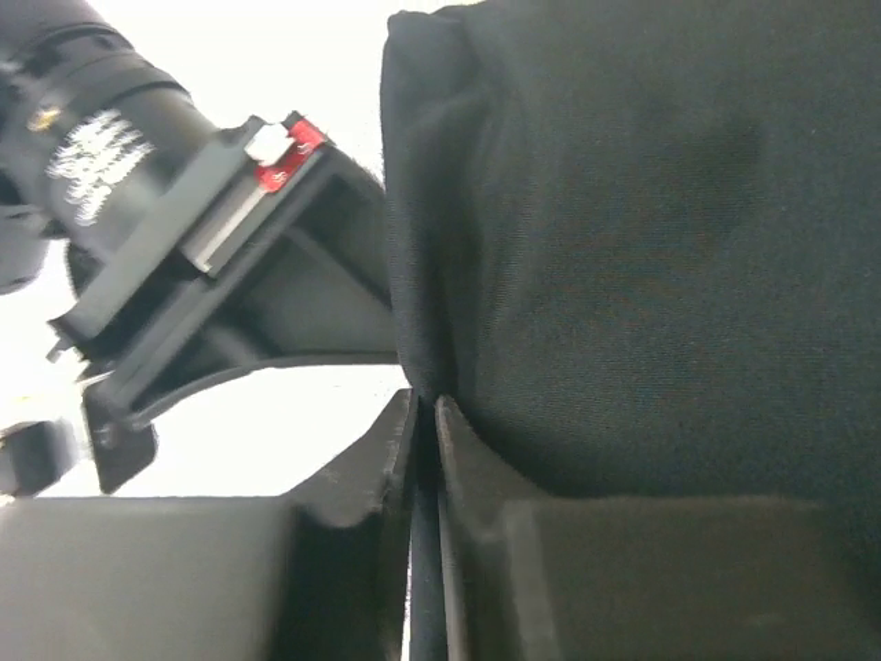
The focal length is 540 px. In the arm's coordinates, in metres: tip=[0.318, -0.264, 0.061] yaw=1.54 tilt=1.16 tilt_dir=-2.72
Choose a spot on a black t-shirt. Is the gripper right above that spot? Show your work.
Black t-shirt: pixel (635, 189)
Going straight down, the gripper lands at: (428, 400)
Offset right in the image: about 0.044 m
Offset up in the image: about 0.059 m
Image right, in the arm's axes = (cos(yaw), sin(yaw)) = (cos(1.54), sin(1.54)) = (0.031, 1.000)
Image up, in the arm's axes = (-sin(yaw), cos(yaw)) = (-1.000, 0.031)
Move = offset right * image right + offset up * image up = 0.044 * (0.031, 1.000) + 0.059 * (-1.000, 0.031) = (-0.058, 0.046) m
Target = tip + move = (0.318, -0.264) + (-0.058, 0.046) = (0.260, -0.218) m
Distance to move = sqrt((-0.058)^2 + 0.046^2) = 0.074 m
Lined up (within 0.02 m)? 0.074 >= 0.02, so no
